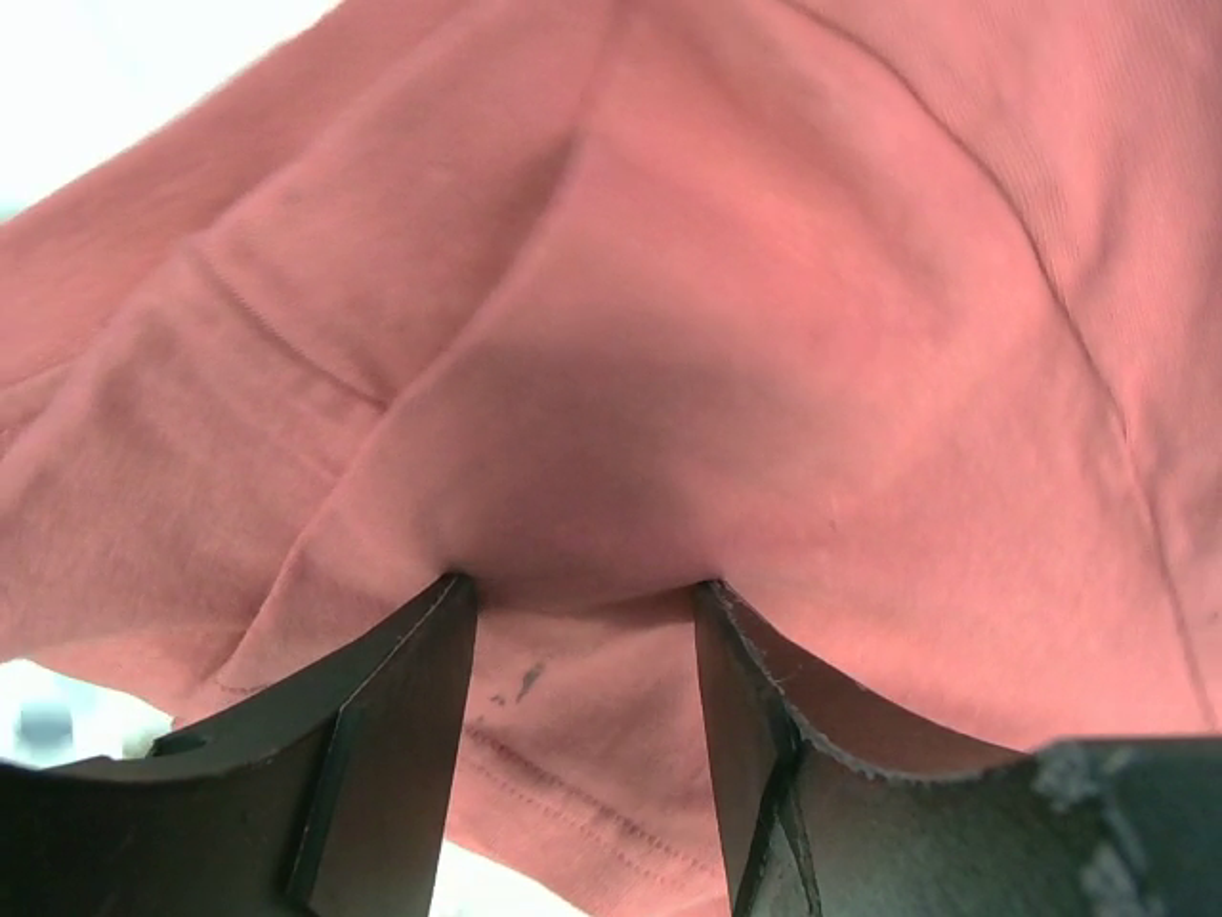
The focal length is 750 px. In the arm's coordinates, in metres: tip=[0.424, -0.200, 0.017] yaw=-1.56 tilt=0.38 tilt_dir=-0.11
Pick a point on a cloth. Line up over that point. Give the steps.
Cloth: at (596, 306)
Going straight down, the gripper lands at: (582, 587)
Error right in the picture: about 0.003 m
Error up in the picture: about 0.058 m
Picture right, in the arm's axes = (cos(yaw), sin(yaw)) = (cos(-1.56), sin(-1.56)) = (0.011, -1.000)
Picture up, in the arm's axes = (-sin(yaw), cos(yaw)) = (1.000, 0.011)
Move = error right * picture right + error up * picture up = 0.003 * (0.011, -1.000) + 0.058 * (1.000, 0.011) = (0.058, -0.002) m
Goal = tip + move = (0.424, -0.200) + (0.058, -0.002) = (0.482, -0.202) m
Length of the move = sqrt(0.058^2 + (-0.002)^2) = 0.058 m
Lined up already (within 0.02 m)? 0.058 >= 0.02, so no
